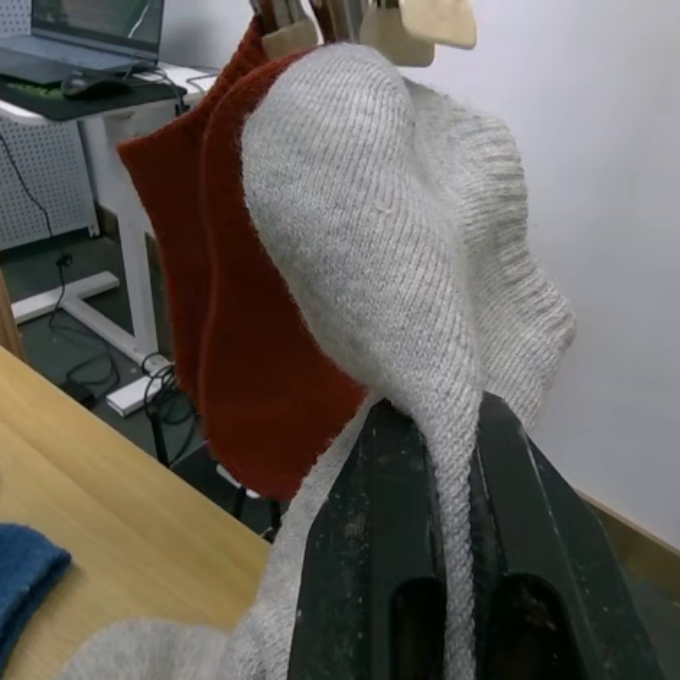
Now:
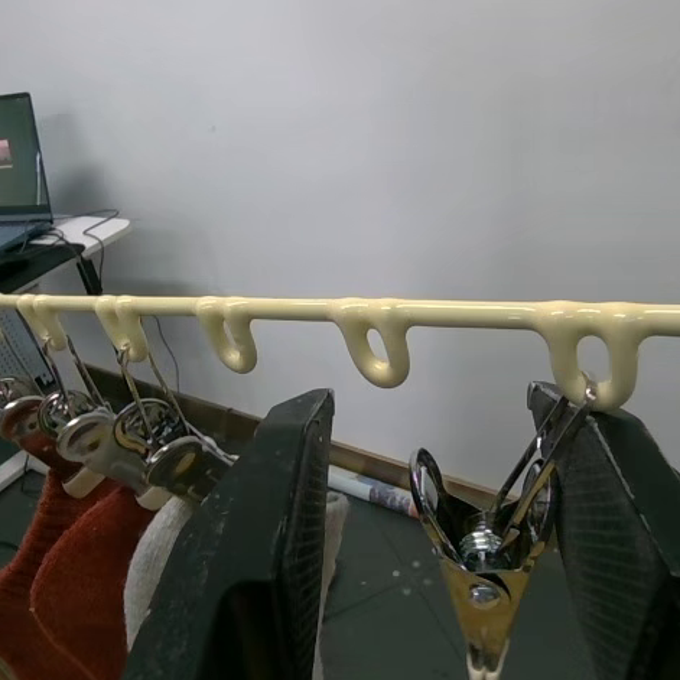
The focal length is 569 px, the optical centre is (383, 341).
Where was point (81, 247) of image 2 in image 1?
[183, 91]
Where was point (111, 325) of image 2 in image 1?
moved
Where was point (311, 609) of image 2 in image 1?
on the gripper
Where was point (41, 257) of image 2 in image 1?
[142, 89]
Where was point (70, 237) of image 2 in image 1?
[174, 80]
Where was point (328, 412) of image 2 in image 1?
on the gripper
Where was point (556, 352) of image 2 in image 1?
moved
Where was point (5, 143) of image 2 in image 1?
out of view
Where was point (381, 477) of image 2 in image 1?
hidden
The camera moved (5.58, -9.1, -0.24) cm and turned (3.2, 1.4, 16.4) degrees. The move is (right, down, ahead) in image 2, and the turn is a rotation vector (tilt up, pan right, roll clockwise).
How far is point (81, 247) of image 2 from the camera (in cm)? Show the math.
Match in image 1: (183, 91)
Lens distortion: small
Without the rotation = (183, 91) rotated by (-3.2, -1.4, -16.4) degrees = (114, 193)
Parallax in y = 193 - 247 = -54 px
Pixels from centre = 193 - 341 = -148 px
Depth = (focal length × move down - pixels from centre × move ahead) / parallax = (569 × (-9.1) - (-148) × (-0.24)) / (-54) = (-5177.9 - 35.52) / (-54) = -5213.42 / (-54) = 96.5 cm
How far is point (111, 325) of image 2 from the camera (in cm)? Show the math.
Match in image 1: it moved, so can't triangulate
Estimated depth ≈ 12.4 cm
